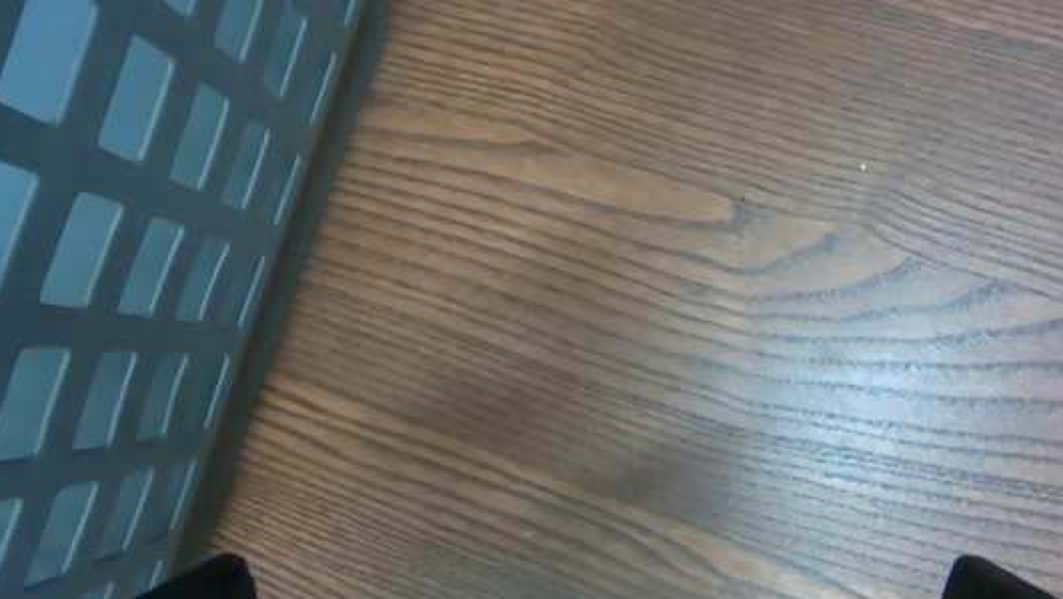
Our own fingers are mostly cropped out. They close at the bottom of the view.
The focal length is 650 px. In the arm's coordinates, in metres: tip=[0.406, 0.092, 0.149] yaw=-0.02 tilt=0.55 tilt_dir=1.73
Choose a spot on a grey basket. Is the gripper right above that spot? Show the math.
Grey basket: pixel (137, 121)
Spot straight below the gripper: (628, 483)
Gap right in the image ≈ -0.108 m
Gap up in the image ≈ 0.092 m
Image right, in the arm's axes = (cos(yaw), sin(yaw)) = (cos(-0.02), sin(-0.02)) = (1.000, -0.020)
Image up, in the arm's axes = (-sin(yaw), cos(yaw)) = (0.020, 1.000)
Move = gap right × image right + gap up × image up = -0.108 × (1.000, -0.020) + 0.092 × (0.020, 1.000) = (-0.106, 0.094) m
Goal = tip + move = (0.406, 0.092) + (-0.106, 0.094) = (0.300, 0.186) m
Length of the move = √((-0.106)² + 0.094²) = 0.142 m
Lined up (within 0.02 m)? 0.142 ≥ 0.02, so no
